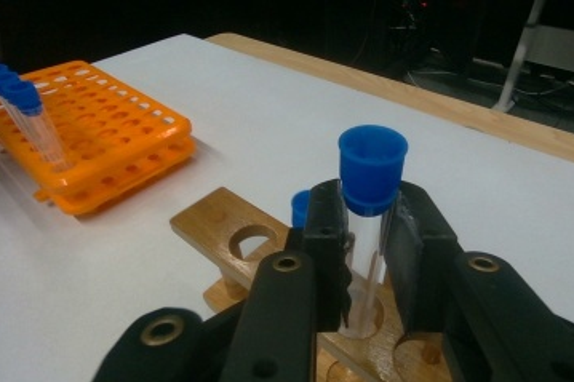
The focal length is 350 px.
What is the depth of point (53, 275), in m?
0.253
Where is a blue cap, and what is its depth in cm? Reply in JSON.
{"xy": [374, 147], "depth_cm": 7.2}
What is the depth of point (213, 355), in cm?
6.1
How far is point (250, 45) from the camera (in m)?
0.654
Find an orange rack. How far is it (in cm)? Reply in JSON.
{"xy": [125, 135], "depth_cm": 30.8}
